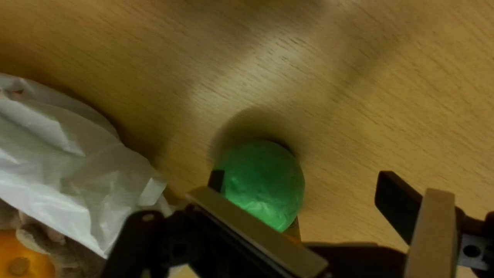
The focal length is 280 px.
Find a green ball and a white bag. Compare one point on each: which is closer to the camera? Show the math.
Green ball: at (263, 186), depth ≈ 20.0 cm
White bag: at (78, 180), depth ≈ 17.8 cm
Compare the depths: 17.8 < 20.0
Closer to the camera: white bag
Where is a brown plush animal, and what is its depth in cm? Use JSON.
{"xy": [78, 263], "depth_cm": 23.9}
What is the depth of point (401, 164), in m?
0.252
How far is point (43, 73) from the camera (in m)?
0.228
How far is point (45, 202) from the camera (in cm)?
17.0
